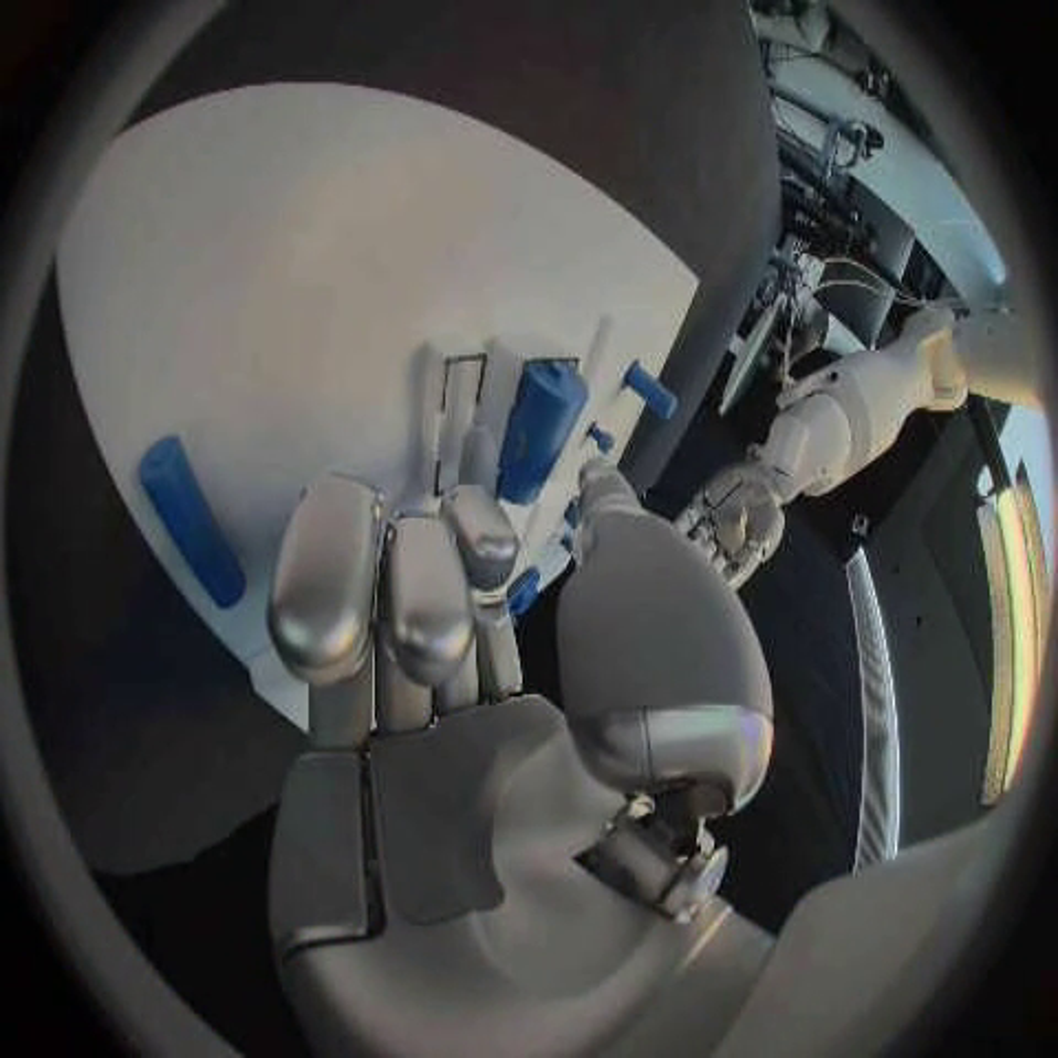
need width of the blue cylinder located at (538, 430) Something like 28 mm.
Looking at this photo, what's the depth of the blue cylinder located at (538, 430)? Approximately 131 mm.
